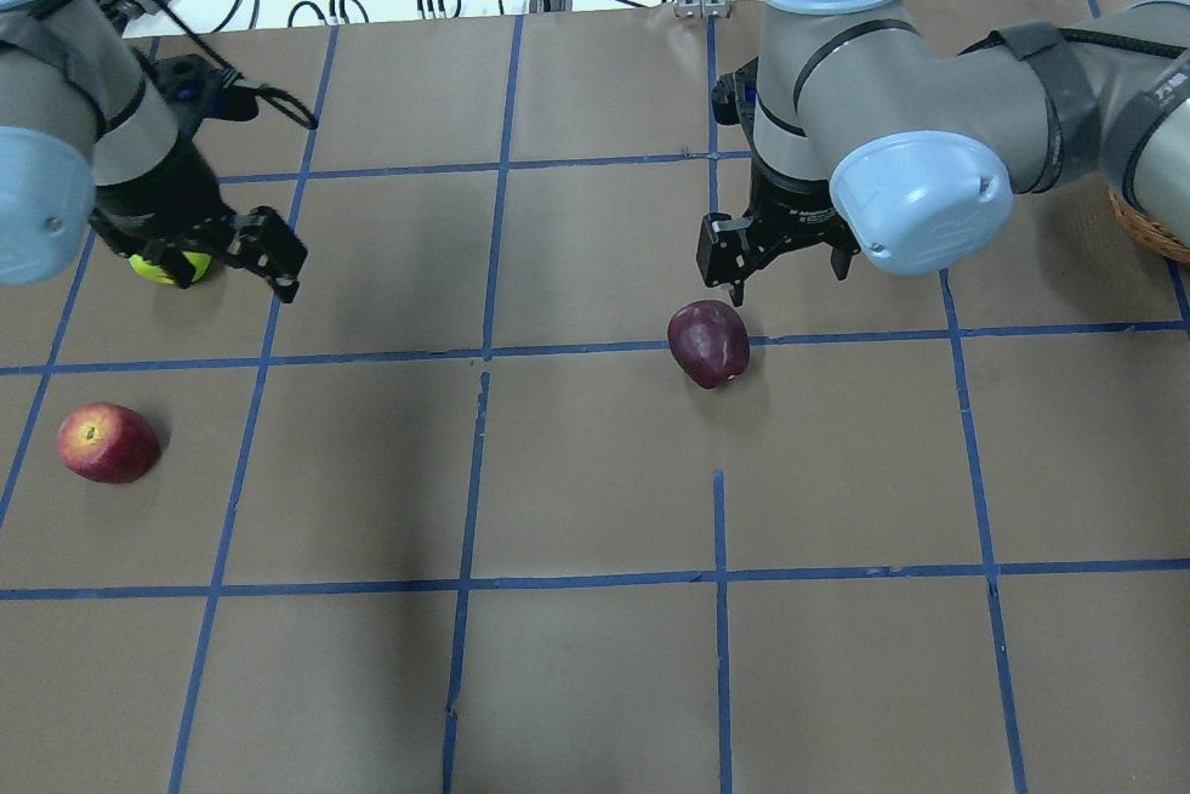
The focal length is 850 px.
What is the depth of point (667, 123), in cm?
100.4
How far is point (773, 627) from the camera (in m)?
0.764
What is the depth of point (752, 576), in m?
0.780
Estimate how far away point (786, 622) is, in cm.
76.7
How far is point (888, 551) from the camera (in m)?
0.790
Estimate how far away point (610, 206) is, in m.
0.960
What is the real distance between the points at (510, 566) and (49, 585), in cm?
44.7
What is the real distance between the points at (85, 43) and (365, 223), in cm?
50.8
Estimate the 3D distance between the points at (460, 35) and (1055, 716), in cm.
100.9
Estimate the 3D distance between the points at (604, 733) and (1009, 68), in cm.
61.7
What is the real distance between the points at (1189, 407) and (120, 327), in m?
1.127
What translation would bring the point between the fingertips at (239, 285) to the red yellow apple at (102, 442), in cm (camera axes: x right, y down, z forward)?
-18.2, 14.1, 9.6
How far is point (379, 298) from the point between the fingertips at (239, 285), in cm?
22.9
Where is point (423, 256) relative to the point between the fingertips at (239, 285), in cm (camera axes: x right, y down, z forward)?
7.8, -5.2, 23.8
